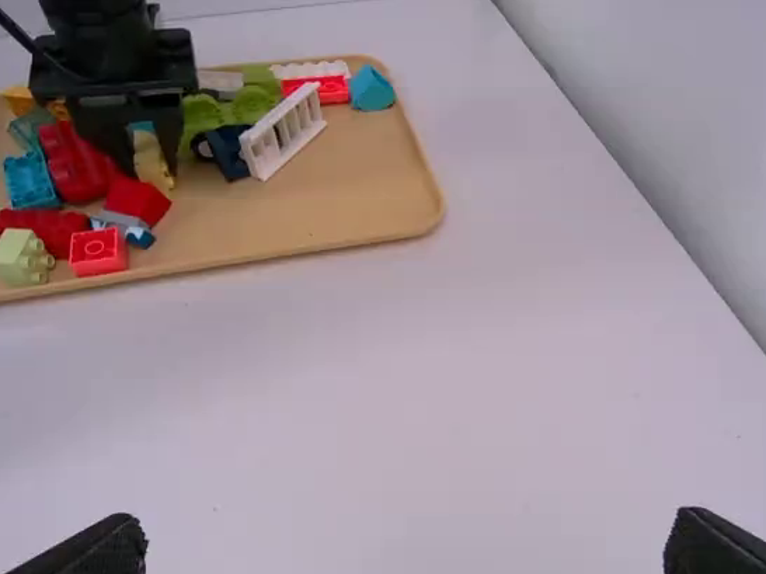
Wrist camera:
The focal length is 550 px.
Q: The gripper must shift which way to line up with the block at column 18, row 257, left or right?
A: left
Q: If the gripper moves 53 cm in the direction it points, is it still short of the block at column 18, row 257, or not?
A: no
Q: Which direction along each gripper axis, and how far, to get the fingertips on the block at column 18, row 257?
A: 26.9 cm left, 4.0 cm down, 29.2 cm forward
